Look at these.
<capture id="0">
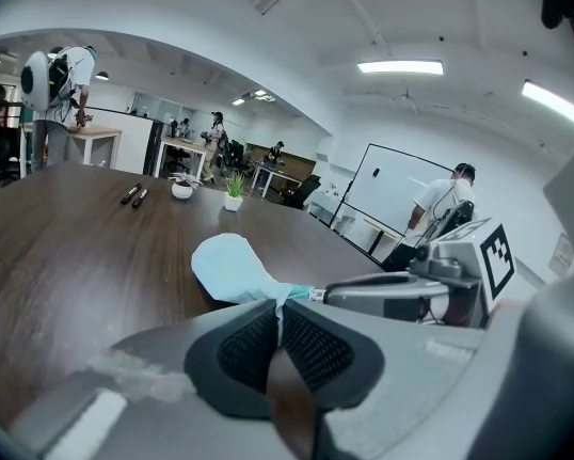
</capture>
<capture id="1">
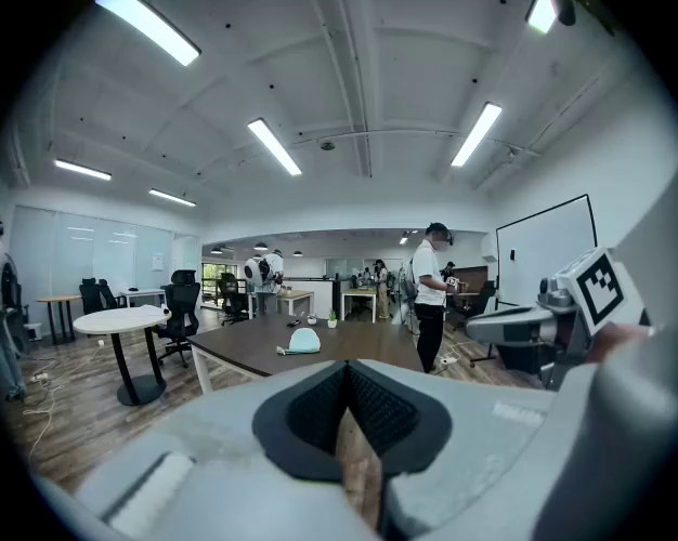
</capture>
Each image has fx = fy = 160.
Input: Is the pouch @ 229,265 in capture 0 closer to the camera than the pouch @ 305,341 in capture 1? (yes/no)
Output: Yes.
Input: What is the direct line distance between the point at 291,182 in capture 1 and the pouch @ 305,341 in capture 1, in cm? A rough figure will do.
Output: 388 cm.
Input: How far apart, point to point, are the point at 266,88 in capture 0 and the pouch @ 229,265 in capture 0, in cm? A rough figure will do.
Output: 294 cm.
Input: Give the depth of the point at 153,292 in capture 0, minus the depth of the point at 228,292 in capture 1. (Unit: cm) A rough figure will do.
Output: -267 cm.
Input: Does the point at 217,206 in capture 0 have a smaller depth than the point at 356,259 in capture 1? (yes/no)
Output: Yes.
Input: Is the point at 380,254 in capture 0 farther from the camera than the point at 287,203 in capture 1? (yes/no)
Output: No.
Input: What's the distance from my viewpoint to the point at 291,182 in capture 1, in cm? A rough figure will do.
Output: 359 cm.
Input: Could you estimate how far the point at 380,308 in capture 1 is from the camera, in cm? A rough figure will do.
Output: 379 cm.
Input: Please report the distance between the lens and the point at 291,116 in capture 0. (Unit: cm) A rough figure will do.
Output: 417 cm.
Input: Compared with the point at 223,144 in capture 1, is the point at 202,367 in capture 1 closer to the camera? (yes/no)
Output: Yes.
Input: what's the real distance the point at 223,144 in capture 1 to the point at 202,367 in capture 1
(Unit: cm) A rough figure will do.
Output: 373 cm.
